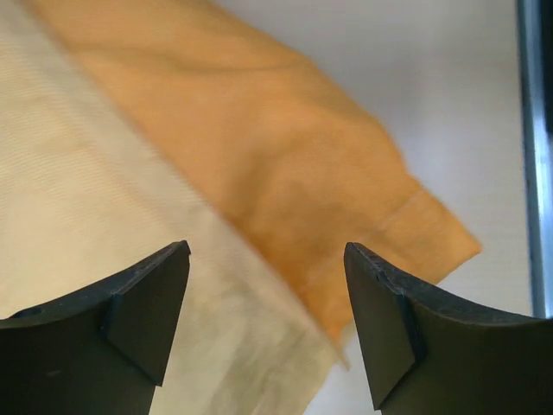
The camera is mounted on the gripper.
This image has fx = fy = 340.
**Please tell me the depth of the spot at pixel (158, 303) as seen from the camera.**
9 centimeters

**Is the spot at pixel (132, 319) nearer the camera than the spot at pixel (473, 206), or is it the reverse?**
the spot at pixel (132, 319)

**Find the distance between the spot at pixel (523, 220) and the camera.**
27 centimeters

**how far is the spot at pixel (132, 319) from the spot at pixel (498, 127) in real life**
32 centimeters

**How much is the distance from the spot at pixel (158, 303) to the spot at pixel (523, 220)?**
29 centimeters

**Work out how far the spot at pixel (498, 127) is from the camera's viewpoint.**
28 centimeters

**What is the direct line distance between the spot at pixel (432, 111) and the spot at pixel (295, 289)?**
19 centimeters

